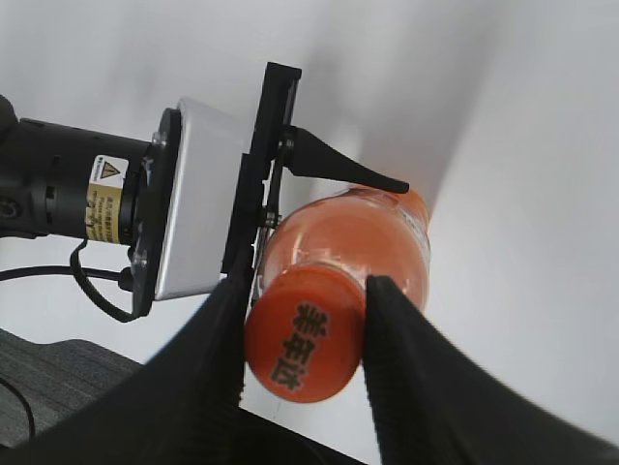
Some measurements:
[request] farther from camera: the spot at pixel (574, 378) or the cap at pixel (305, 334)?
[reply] Looks like the spot at pixel (574, 378).
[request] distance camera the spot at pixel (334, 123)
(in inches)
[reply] I'd say 13.4 inches.
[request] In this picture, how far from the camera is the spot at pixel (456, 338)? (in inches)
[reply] Depth: 13.3 inches.
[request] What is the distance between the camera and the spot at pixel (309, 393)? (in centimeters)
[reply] The spot at pixel (309, 393) sits about 11.3 centimeters away.
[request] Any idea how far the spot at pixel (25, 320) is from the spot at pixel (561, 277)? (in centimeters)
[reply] It comes to 43.9 centimeters.
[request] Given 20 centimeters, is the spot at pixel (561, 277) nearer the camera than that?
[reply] no
